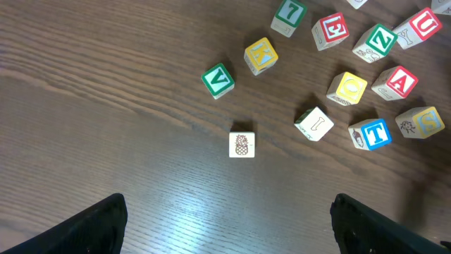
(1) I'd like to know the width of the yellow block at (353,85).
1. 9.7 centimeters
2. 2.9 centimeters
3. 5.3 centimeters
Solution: 2. 2.9 centimeters
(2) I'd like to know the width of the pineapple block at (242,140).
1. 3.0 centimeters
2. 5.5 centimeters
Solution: 1. 3.0 centimeters
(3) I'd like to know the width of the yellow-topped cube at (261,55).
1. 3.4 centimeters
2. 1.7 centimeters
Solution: 1. 3.4 centimeters
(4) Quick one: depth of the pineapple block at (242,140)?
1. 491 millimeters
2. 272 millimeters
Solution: 2. 272 millimeters
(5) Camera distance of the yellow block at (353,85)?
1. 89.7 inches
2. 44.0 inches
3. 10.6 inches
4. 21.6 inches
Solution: 3. 10.6 inches
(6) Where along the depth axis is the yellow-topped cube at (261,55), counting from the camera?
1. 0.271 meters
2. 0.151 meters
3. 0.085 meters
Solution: 1. 0.271 meters
